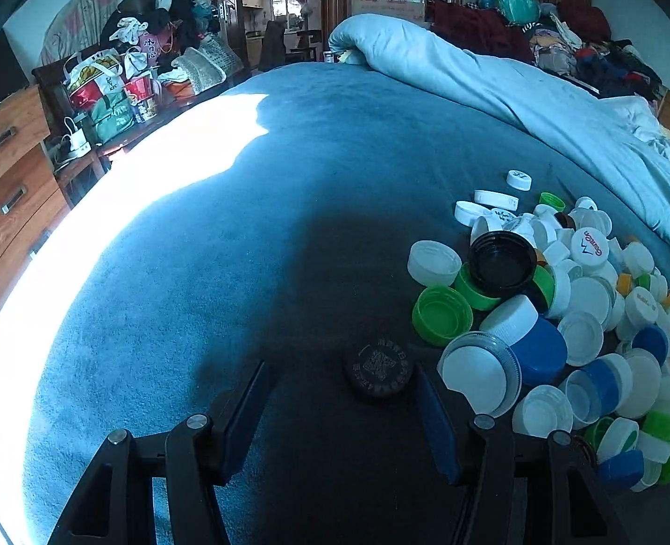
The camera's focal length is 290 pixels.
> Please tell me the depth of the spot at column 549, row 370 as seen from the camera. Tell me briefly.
The spot at column 549, row 370 appears at a camera distance of 10.0 centimeters.
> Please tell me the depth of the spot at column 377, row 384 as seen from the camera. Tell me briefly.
The spot at column 377, row 384 appears at a camera distance of 10.6 centimeters.
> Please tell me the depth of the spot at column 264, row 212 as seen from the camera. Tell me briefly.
The spot at column 264, row 212 appears at a camera distance of 20.1 centimeters.
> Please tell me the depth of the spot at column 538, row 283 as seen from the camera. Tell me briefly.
The spot at column 538, row 283 appears at a camera distance of 12.9 centimeters.
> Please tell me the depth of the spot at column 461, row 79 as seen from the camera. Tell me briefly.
The spot at column 461, row 79 appears at a camera distance of 52.3 centimeters.
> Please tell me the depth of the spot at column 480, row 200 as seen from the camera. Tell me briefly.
The spot at column 480, row 200 appears at a camera distance of 21.0 centimeters.
